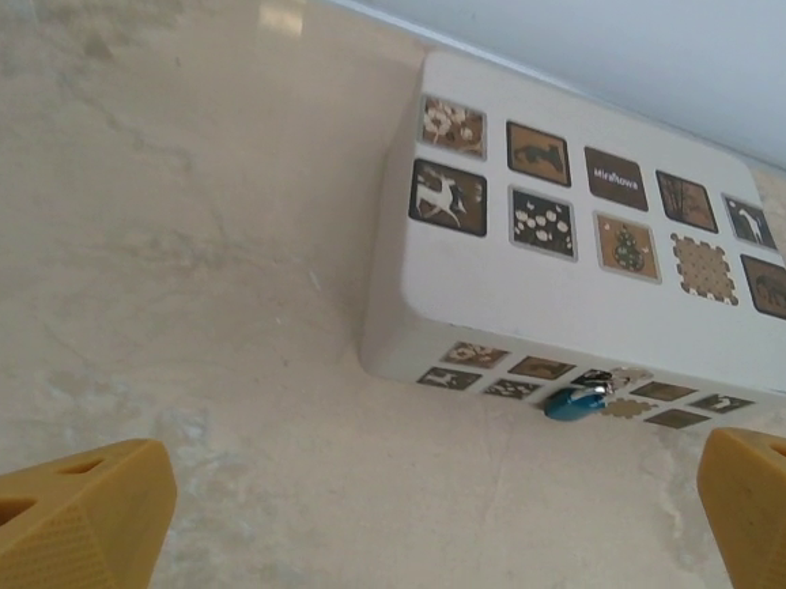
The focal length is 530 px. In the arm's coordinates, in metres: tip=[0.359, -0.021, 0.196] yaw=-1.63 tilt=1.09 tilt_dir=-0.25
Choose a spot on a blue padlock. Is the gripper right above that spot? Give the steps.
Blue padlock: pixel (571, 403)
Going straight down, the gripper lands at: (288, 555)
Gap right in the image ≈ 0.138 m
Gap up in the image ≈ 0.076 m
Image right, in the arm's axes = (cos(yaw), sin(yaw)) = (cos(-1.63), sin(-1.63)) = (-0.059, -0.998)
Image up, in the arm's axes = (-sin(yaw), cos(yaw)) = (0.998, -0.059)
Move = gap right × image right + gap up × image up = 0.138 × (-0.059, -0.998) + 0.076 × (0.998, -0.059) = (0.068, -0.142) m
Target = tip + move = (0.359, -0.021) + (0.068, -0.142) = (0.427, -0.163) m
Length of the move = √(0.068² + (-0.142)²) = 0.157 m
Lined up (within 0.02 m)? 0.157 ≥ 0.02, so no
